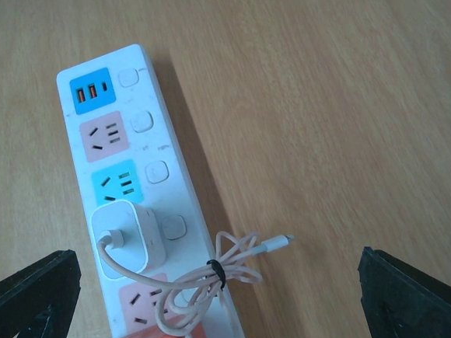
Input: Which direction should the gripper move sideways to give the long white power strip a wide berth?
Output: right
Input: With respect to the picture, does the plug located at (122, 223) head down or up to reach the long white power strip?
Output: up
Input: To come in line with the gripper, should the socket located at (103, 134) be moved right or left in this photo?
Output: right
Input: where is the plug located at (122, 223) relative to the socket located at (103, 134) in camera left/right, up/down, forward/back terms? (in inches) Positive means left and up and forward.
Output: -1.3, -2.2, -2.5
